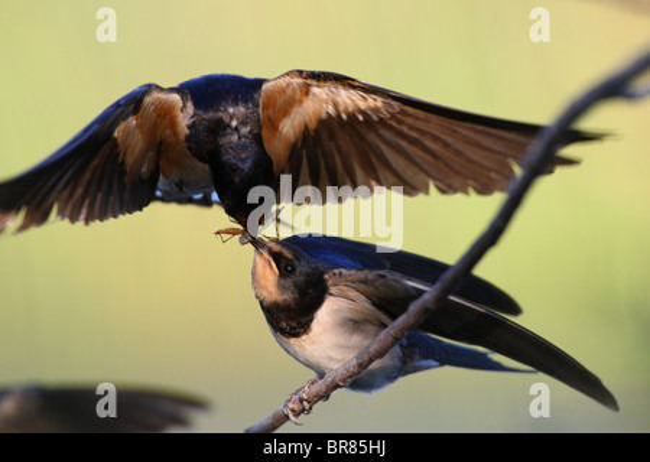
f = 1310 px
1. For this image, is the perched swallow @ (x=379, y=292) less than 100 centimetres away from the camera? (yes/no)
yes
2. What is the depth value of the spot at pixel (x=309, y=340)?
Around 51.2 centimetres.
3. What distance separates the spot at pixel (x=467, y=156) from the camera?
Roughly 45.4 centimetres from the viewpoint.
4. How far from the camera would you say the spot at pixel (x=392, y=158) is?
Approximately 49.0 centimetres.
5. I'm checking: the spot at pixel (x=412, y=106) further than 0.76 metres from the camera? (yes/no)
no
